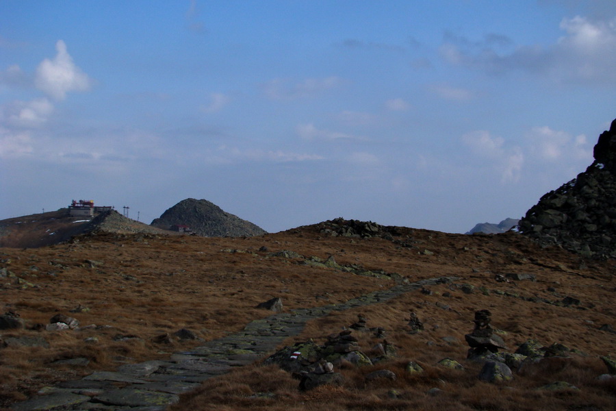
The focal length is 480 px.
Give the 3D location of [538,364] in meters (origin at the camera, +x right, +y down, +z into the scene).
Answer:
(5.41, 3.73, 11.37)

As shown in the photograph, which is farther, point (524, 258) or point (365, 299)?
point (524, 258)

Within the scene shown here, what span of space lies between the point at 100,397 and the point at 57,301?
12198 mm

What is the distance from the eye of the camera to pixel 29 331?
15125 mm

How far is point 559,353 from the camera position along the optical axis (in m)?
12.8

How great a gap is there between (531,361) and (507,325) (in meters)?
13.9

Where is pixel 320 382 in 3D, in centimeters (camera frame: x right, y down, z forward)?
(27, 372, 1017)

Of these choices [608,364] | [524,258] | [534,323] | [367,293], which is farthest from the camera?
[524,258]

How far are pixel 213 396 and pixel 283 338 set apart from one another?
740 centimetres

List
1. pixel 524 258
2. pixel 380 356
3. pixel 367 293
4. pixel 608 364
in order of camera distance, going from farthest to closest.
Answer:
pixel 524 258, pixel 367 293, pixel 380 356, pixel 608 364

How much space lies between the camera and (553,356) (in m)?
11.8

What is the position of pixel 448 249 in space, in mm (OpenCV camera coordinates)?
(15319, 4808, 52656)

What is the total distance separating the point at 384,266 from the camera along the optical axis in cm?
4106

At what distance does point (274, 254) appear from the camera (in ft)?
134

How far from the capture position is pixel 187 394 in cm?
1016

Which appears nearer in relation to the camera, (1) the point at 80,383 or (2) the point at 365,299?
(1) the point at 80,383

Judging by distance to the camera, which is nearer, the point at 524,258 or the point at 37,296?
the point at 37,296

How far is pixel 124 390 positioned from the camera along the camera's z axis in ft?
34.0

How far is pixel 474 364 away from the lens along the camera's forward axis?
1252 cm

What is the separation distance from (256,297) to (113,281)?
810 centimetres

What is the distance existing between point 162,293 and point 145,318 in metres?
5.75

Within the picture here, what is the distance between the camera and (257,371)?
37.9ft

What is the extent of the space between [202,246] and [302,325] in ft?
86.5
